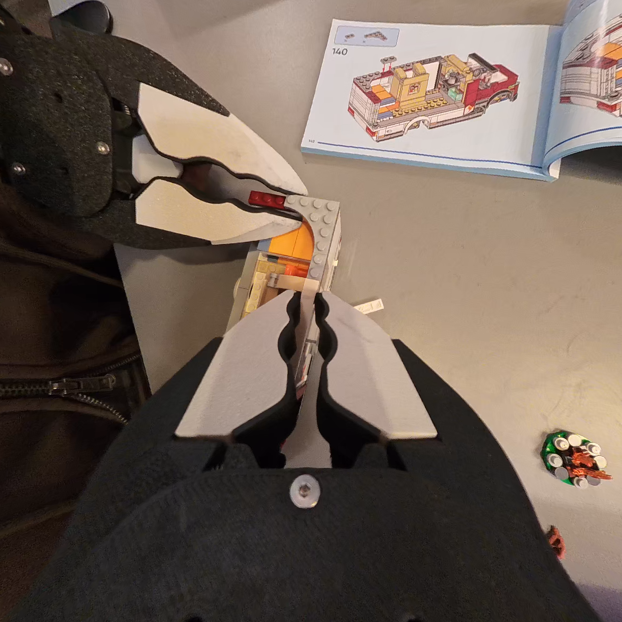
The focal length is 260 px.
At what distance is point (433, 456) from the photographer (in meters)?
0.059

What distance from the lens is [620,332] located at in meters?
0.178

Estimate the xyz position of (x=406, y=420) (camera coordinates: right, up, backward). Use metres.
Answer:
(0.025, -0.028, -0.067)

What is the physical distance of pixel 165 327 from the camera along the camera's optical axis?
0.224 meters

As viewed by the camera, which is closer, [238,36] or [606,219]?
[606,219]

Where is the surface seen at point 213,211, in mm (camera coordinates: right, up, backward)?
(-55, 56, -147)

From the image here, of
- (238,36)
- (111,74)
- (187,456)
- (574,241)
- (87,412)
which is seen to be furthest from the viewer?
(238,36)

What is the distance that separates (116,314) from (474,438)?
26.8 cm

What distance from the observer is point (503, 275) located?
0.635ft

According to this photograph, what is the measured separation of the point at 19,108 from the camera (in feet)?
0.388

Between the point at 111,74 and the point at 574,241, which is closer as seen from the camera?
the point at 111,74

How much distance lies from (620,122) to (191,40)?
35.7 centimetres

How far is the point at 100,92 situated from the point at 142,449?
15.5 centimetres

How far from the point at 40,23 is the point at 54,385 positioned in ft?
7.763

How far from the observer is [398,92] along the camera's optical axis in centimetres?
21.9

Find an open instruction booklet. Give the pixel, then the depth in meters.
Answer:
(438, 94), 0.214 meters

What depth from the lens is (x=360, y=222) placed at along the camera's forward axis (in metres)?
0.213

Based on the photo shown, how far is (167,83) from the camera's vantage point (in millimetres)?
123
